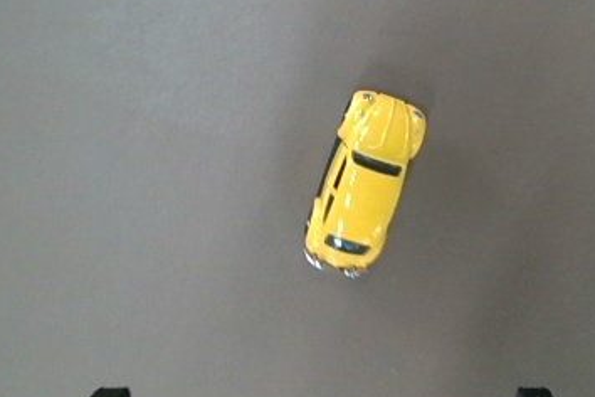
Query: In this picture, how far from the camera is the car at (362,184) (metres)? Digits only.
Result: 0.368
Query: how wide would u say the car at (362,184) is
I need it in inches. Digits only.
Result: 1.8
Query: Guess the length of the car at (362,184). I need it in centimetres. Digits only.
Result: 10.6
